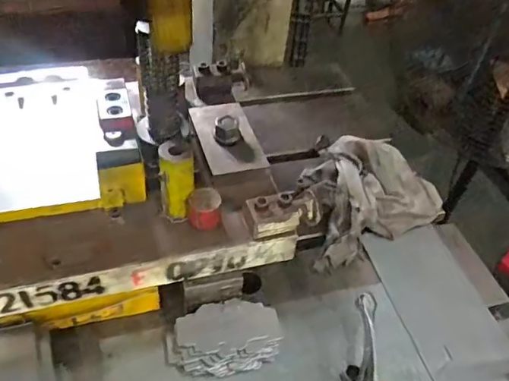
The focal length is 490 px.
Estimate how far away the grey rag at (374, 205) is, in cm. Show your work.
Edge pixels: (313, 264), (442, 202)
Real size ~ 23.3 cm
Size in pixels = sqrt((442 - 313)**2 + (264 - 202)**2) = 143 px
Distance = focal length * real size / size in pixels = 490 * 23.3 / 143 = 79.8 cm
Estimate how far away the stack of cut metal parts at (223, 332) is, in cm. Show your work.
Edge pixels: (164, 350), (281, 326)
Real size ~ 14.9 cm
Size in pixels = sqrt((281 - 164)**2 + (350 - 326)**2) = 119 px
Distance = focal length * real size / size in pixels = 490 * 14.9 / 119 = 61.4 cm
